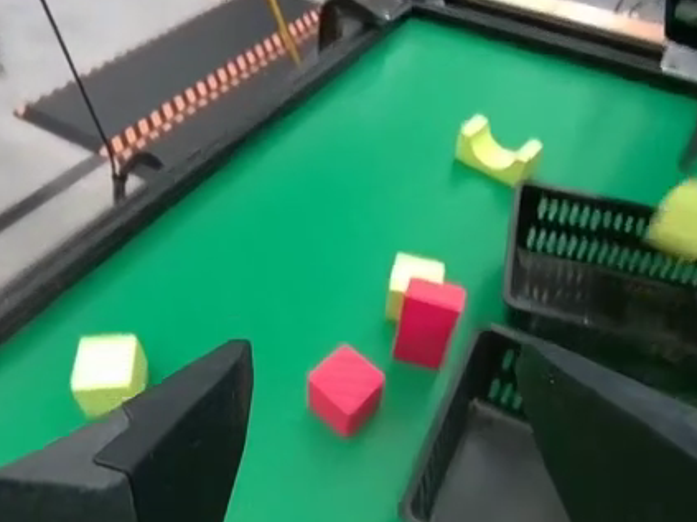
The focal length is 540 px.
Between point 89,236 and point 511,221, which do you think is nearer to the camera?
point 511,221

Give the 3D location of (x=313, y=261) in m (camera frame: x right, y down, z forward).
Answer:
(-0.024, 0.000, 0.368)

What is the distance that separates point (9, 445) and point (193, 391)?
0.837 ft

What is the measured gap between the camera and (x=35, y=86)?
2.047 metres

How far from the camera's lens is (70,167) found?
5.629ft

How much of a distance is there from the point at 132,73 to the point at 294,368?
2155 millimetres

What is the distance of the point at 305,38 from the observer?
7.819 feet

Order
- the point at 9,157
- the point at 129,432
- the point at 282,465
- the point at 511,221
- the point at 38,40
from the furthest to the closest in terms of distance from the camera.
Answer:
1. the point at 38,40
2. the point at 9,157
3. the point at 511,221
4. the point at 282,465
5. the point at 129,432

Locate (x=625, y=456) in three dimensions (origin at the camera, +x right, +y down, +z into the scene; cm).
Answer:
(3.8, 2.7, 7.3)

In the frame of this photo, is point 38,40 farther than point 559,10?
Yes

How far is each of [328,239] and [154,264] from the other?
0.121 meters

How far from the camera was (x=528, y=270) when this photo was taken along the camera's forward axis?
36.9 cm

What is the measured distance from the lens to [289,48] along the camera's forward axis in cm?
228.2

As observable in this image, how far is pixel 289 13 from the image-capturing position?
256.6 cm

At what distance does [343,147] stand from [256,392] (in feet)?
0.788

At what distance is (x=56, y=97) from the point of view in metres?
1.987

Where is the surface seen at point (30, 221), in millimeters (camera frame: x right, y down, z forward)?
(-936, -116, 1542)

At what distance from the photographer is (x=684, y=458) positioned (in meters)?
0.062

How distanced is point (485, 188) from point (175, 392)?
0.385 m

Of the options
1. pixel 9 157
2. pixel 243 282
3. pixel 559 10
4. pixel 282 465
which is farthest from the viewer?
pixel 9 157

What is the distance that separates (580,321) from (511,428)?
2.68 inches

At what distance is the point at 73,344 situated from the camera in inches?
12.28

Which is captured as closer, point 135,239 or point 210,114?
point 135,239
